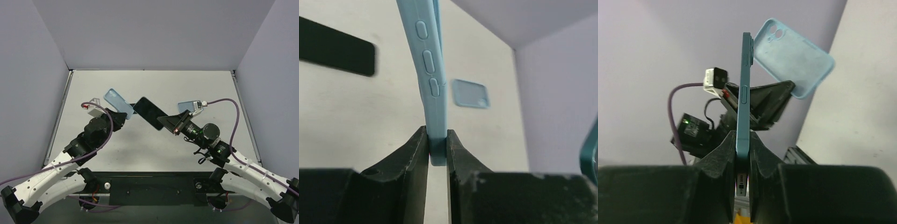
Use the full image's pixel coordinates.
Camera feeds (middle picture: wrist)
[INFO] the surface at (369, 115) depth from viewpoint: 15.0 inches
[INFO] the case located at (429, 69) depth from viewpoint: 3.7 inches
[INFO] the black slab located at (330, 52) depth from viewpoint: 13.8 inches
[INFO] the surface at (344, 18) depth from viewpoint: 15.3 inches
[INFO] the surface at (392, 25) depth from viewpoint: 18.4 inches
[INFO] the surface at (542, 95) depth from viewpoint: 33.2 inches
